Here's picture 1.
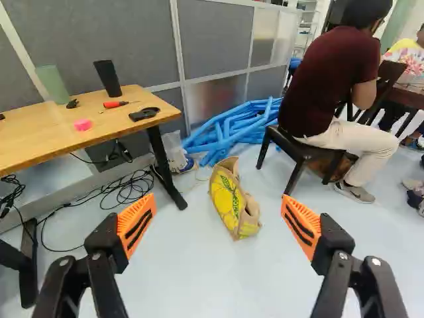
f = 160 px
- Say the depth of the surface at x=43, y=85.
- Approximately 0.744 meters
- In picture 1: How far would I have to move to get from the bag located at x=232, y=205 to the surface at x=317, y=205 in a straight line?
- Approximately 0.692 meters
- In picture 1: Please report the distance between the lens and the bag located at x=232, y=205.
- Approximately 1.010 meters
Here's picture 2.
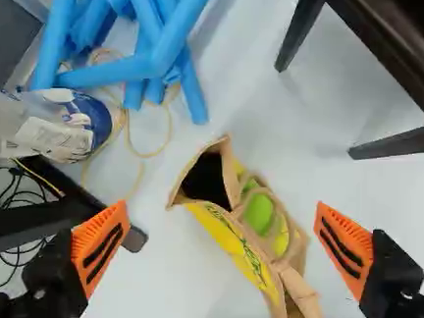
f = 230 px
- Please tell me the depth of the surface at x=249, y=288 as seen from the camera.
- Approximately 0.770 meters
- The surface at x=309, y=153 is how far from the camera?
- Approximately 0.777 meters
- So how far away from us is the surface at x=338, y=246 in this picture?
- Approximately 0.141 meters
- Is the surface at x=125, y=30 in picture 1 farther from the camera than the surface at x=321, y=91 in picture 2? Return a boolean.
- True
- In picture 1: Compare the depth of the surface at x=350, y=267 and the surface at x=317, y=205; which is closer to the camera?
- The surface at x=350, y=267
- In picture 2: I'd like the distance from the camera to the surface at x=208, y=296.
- Approximately 0.784 meters
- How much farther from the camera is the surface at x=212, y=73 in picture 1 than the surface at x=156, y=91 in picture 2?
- 0.672 meters
